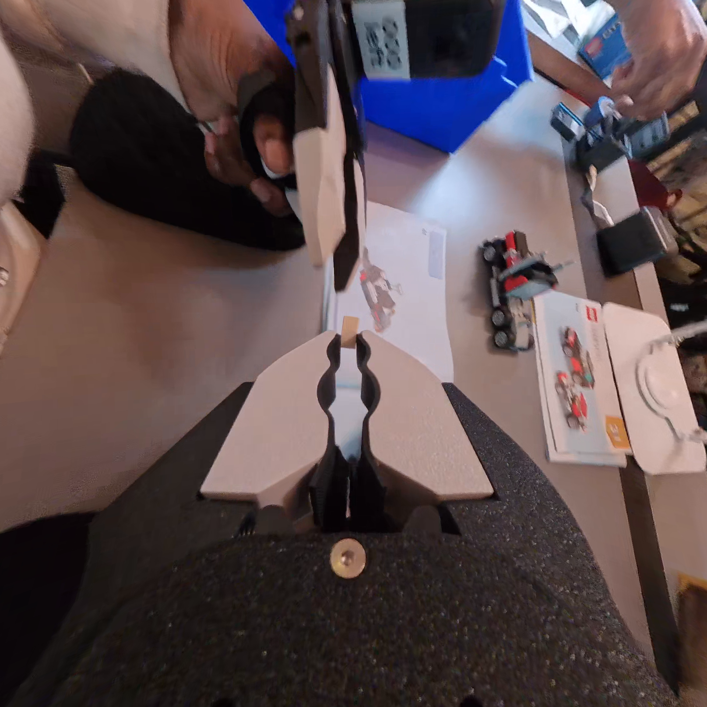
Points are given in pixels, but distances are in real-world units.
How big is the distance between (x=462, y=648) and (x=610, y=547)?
407 millimetres

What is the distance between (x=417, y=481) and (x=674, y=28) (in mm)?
606

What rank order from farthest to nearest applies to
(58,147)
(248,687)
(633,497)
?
(633,497) → (58,147) → (248,687)

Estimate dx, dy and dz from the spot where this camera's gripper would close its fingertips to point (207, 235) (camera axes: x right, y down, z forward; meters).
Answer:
(-0.116, -0.087, 0.095)

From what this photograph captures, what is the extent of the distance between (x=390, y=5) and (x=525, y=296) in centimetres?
26.7

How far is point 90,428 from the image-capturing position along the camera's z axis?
0.183 m

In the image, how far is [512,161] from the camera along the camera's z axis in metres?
0.427

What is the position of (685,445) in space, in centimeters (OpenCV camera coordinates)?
(44.9, 12.4, 40.1)

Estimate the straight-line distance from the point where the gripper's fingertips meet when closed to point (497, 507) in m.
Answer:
0.097

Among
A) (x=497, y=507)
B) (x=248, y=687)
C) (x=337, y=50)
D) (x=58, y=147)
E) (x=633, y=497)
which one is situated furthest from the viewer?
(x=633, y=497)

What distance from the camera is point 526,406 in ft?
1.046

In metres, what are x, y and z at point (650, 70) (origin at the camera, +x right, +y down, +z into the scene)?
(0.367, -0.349, 0.366)

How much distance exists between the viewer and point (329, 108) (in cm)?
13.3

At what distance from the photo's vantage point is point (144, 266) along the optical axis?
21.7 cm

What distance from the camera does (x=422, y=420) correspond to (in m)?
0.083

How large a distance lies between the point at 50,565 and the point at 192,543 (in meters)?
0.168

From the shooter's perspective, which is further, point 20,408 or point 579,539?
point 20,408

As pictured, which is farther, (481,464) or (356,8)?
(356,8)

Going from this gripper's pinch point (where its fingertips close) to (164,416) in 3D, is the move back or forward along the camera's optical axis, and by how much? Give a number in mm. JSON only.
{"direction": "forward", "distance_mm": 54}

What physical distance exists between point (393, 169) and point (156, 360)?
1.012 feet

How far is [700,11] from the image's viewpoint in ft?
2.566

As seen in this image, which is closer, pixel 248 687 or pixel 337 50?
pixel 248 687

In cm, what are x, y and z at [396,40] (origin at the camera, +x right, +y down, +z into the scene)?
(2.5, -18.0, 17.0)

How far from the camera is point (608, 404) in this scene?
14.40 inches

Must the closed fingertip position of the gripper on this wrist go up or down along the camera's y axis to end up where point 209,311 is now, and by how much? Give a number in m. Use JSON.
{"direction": "up", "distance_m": 0.023}

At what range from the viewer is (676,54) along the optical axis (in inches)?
13.77
